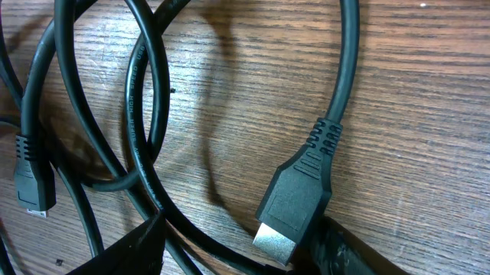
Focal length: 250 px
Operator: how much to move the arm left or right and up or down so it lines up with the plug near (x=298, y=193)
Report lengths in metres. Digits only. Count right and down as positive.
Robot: (0.020, -0.017)
